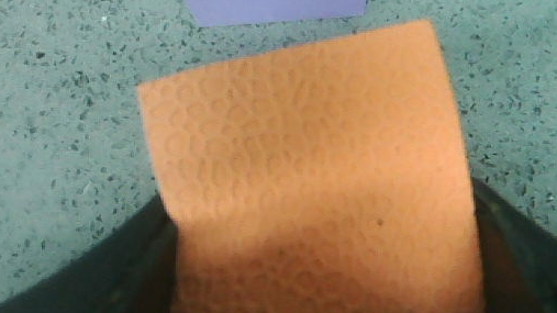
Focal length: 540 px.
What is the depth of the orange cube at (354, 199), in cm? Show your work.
Physical size: about 5.3 cm
Endpoints: (175, 224), (470, 183)
Size in the image = sqrt((470 - 175)^2 + (224 - 183)^2) = 298 px
Depth = focal length * physical size / size in the image = 540 * 5.3 / 298 = 9.6 cm
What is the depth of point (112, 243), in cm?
8.6
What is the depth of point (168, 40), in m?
0.190
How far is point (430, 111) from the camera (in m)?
0.100
